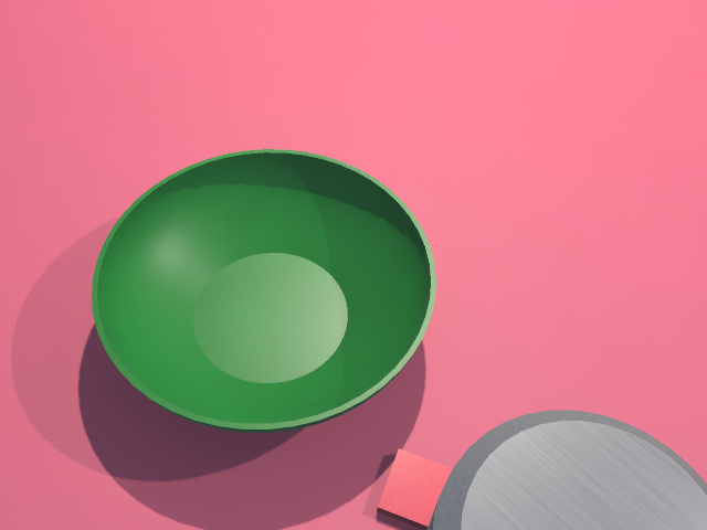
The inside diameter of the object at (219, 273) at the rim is 0.122m.
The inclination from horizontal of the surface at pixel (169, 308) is 32 degrees.
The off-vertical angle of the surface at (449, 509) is 45 degrees.
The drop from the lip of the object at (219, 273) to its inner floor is 0.030m.
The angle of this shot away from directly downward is 36 degrees.
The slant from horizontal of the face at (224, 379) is 28 degrees.
